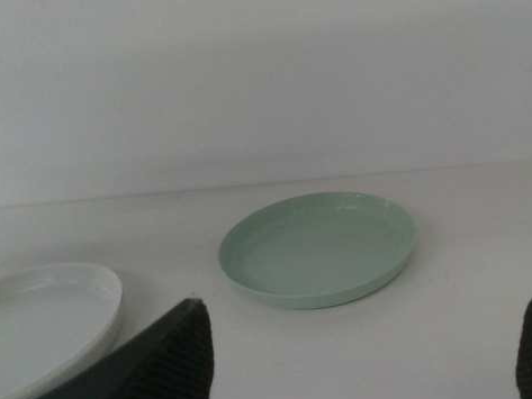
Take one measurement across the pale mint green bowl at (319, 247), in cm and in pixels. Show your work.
Physical size ≈ 17.9 cm
Opposite edges: (221, 264), (415, 236)
Size in pixels = √((415 − 221)² + (264 − 236)²) = 196 px
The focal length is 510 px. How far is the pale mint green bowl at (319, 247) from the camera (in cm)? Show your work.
Distance = focal length × physical size ÷ size in pixels = 510 × 17.9 ÷ 196 = 46.6 cm
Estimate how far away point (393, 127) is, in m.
0.609
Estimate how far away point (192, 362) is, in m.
0.105
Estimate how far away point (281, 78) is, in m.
0.587
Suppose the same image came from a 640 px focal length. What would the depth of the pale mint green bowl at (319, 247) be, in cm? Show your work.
Distance = focal length × physical size ÷ size in pixels = 640 × 17.9 ÷ 196 = 58.4 cm
